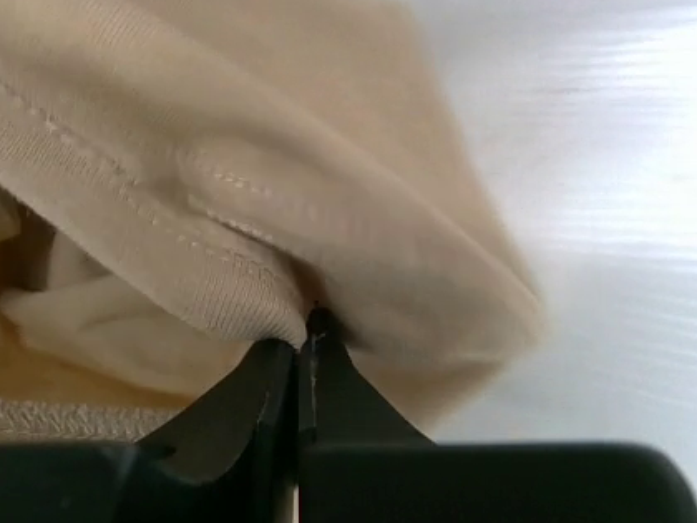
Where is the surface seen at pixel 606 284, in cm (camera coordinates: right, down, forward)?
(6.6, 0.6, 17.0)

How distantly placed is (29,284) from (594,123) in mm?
171

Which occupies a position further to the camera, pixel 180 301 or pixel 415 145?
pixel 415 145

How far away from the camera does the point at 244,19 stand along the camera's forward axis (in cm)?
16.3

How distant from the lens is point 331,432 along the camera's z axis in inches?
3.18

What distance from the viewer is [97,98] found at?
0.445 feet

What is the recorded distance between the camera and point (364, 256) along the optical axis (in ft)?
0.46

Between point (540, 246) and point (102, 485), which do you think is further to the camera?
point (540, 246)

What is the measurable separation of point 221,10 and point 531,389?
128 millimetres

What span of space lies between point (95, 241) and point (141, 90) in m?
0.03

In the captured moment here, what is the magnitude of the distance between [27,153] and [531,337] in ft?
0.42

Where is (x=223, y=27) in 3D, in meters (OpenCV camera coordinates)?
(-0.031, -0.058, 0.159)

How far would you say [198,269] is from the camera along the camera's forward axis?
0.13m

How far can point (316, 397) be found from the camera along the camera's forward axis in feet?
0.31

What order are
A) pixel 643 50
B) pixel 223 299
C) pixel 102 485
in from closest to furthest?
1. pixel 102 485
2. pixel 223 299
3. pixel 643 50

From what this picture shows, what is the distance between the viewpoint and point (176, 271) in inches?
5.22

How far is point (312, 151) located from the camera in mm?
141

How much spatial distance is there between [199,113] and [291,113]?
0.02 m

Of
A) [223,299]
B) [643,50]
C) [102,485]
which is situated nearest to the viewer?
[102,485]

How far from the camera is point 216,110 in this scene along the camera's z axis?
0.14 m

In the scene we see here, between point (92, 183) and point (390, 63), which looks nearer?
point (92, 183)

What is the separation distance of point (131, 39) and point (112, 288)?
73mm

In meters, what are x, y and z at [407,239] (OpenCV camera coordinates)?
(0.013, -0.005, 0.143)
